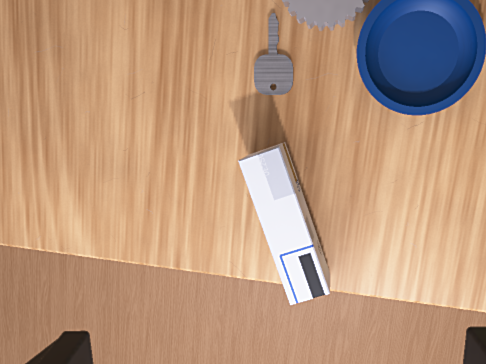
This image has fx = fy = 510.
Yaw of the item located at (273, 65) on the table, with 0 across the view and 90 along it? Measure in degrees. 89 degrees
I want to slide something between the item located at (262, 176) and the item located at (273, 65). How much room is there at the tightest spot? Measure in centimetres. 2.8 centimeters
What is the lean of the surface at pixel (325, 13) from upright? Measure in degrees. 90 degrees
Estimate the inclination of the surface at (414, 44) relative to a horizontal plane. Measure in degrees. 0 degrees
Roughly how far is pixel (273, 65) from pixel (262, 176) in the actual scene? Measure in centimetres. 7.0 centimeters
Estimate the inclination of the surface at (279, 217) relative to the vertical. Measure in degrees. 90 degrees
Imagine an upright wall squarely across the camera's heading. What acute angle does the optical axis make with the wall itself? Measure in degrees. 13 degrees
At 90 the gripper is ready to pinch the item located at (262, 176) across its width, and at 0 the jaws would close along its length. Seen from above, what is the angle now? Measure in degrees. 71 degrees
